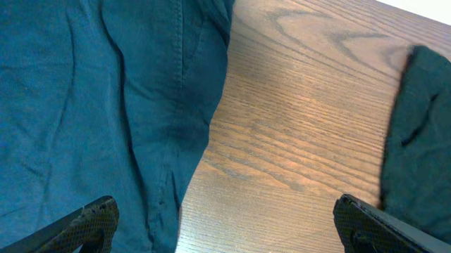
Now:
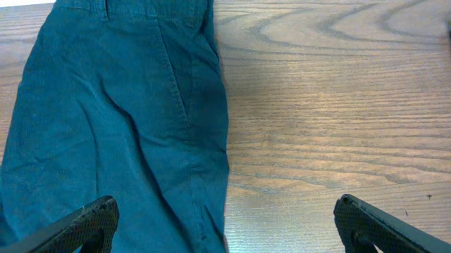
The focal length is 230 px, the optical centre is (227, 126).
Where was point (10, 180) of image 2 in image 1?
out of view
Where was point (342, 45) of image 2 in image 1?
[346, 62]
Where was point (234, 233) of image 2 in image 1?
[191, 206]
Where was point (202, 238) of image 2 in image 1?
[160, 203]
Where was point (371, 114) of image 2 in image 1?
[350, 135]
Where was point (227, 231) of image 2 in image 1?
[185, 202]
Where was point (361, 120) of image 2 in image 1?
[340, 137]
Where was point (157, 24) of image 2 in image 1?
out of view
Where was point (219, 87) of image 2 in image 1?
[223, 59]
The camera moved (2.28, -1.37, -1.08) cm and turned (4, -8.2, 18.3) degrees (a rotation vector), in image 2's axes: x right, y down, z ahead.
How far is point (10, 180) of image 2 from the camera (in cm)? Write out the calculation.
Same point in image 1: out of view, so can't triangulate
Depth ≈ 23.9 cm
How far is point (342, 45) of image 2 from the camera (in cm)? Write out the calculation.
Same point in image 1: (346, 62)
Lens distortion: small
Without the rotation = (346, 62) rotated by (-4, 8.2, -18.3) degrees = (361, 33)
Parallax in x = 361 − 342 = 19 px
Pixels from centre = 361 − 227 = 134 px
Depth = (focal length × move right − pixels from centre × move ahead) / parallax = (230 × 2.28 − 134 × (-1.08)) / 19 = (524.4 − (-144.72)) / 19 = 669.12 / 19 = 35.2 cm
